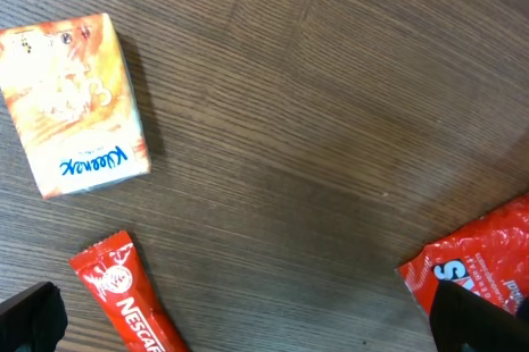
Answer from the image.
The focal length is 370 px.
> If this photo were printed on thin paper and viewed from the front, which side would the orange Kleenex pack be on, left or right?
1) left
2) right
1
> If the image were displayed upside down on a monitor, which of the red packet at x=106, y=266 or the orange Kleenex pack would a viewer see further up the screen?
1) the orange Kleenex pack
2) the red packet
2
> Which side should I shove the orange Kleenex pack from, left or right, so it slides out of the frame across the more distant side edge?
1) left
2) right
1
